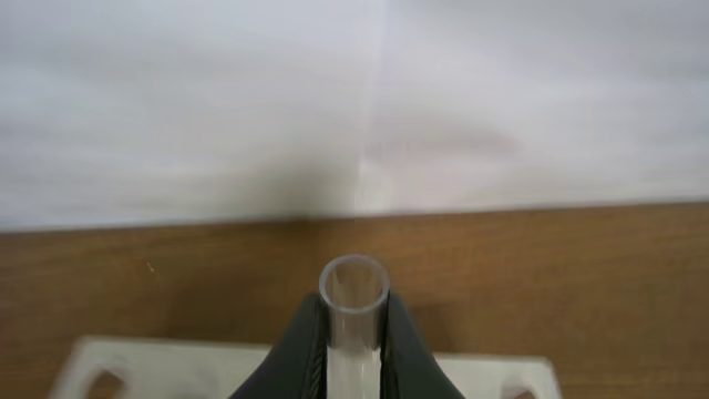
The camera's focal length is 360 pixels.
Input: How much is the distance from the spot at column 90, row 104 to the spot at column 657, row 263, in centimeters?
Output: approx 42.8 centimeters
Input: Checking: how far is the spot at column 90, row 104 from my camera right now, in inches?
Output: The spot at column 90, row 104 sits about 7.9 inches away.
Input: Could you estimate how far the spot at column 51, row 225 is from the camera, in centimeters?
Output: The camera is 27.9 centimeters from the spot at column 51, row 225.
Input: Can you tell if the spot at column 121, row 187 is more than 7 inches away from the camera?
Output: Yes
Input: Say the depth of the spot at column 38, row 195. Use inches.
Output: It's roughly 10.0 inches from the lens.
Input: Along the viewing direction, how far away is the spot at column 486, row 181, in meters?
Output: Approximately 0.286 meters.
